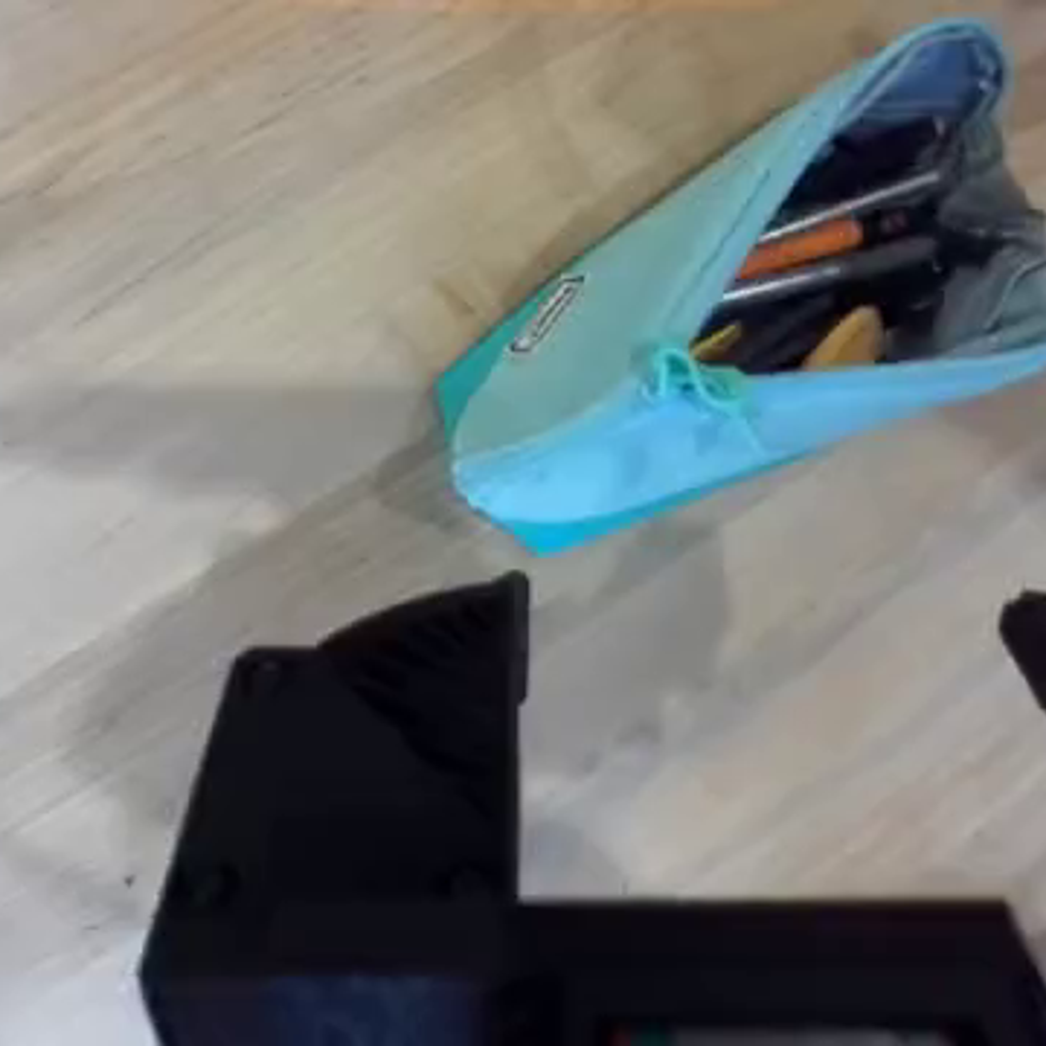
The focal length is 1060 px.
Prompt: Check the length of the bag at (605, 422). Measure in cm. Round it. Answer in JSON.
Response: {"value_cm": 23}

